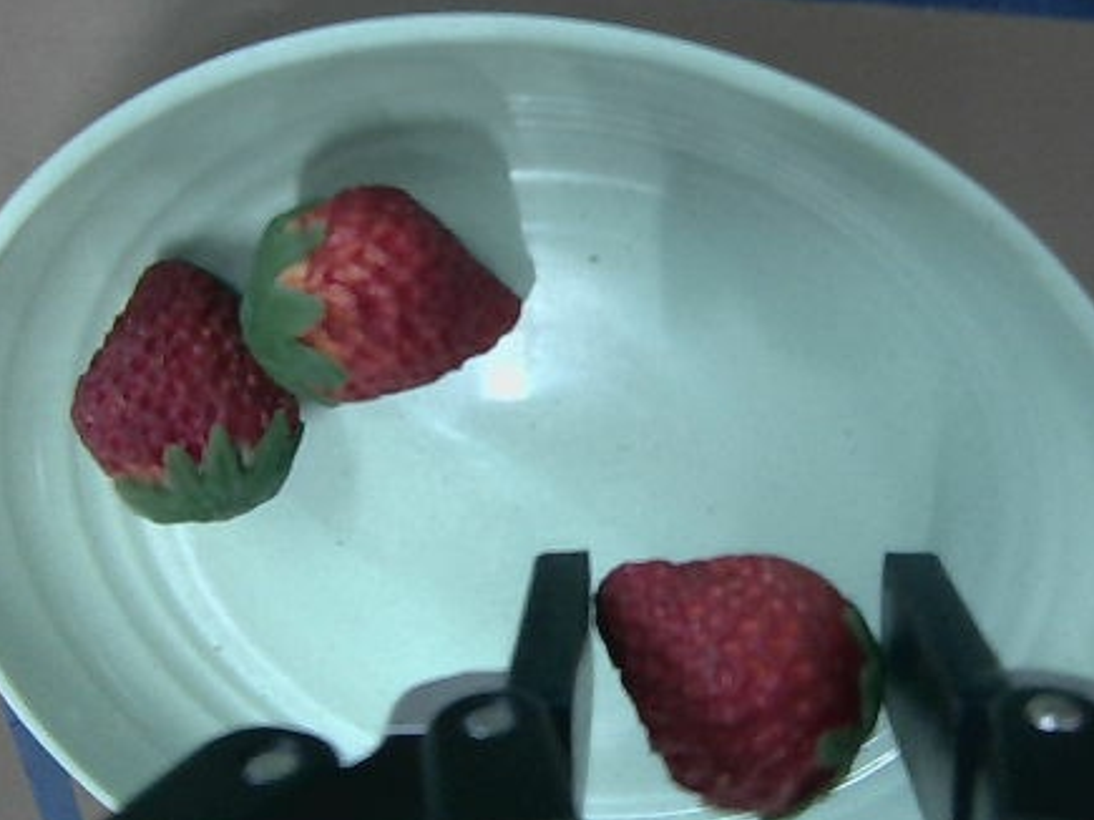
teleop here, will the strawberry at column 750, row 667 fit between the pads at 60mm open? yes
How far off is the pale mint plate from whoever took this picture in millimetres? 178mm
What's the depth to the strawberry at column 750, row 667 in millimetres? 130mm
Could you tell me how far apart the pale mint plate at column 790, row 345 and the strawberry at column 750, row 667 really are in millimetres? 60mm
